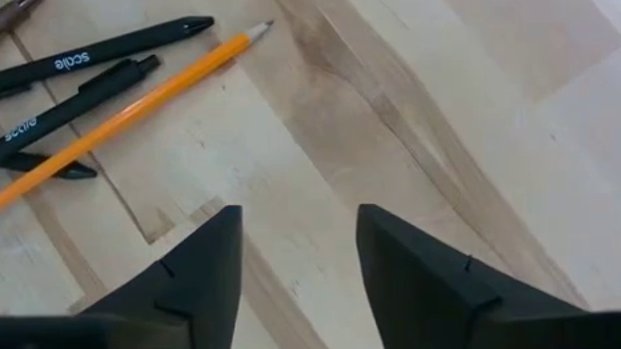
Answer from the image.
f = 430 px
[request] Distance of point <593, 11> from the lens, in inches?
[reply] 7.3 inches.
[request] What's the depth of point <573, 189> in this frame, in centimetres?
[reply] 19.0 centimetres.
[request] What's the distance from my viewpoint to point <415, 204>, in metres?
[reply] 0.196 metres.
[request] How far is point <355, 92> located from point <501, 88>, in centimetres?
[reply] 6.1 centimetres.
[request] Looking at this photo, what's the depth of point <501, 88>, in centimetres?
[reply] 19.1 centimetres.
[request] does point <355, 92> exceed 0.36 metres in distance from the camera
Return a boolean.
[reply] False
